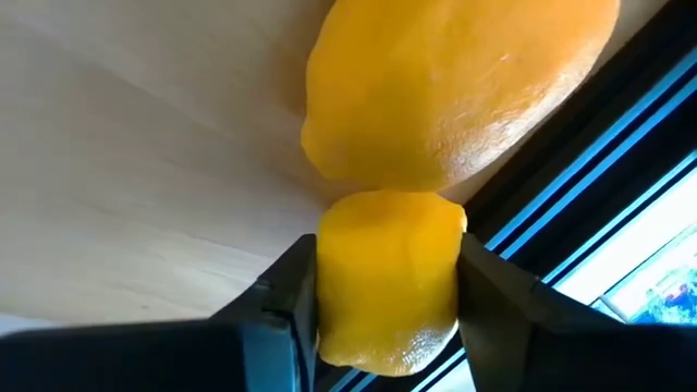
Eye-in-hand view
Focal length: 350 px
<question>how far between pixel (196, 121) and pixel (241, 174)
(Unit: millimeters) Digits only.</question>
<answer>20</answer>
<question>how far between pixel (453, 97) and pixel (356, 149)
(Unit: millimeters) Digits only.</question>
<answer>22</answer>
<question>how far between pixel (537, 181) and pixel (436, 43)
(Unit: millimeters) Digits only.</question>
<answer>96</answer>
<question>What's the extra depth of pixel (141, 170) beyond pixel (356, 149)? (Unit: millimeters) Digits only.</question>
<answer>21</answer>
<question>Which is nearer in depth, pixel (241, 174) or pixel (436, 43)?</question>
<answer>pixel (436, 43)</answer>
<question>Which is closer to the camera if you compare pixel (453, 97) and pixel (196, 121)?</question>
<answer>pixel (453, 97)</answer>
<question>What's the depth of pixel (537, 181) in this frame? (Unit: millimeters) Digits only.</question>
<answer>137</answer>
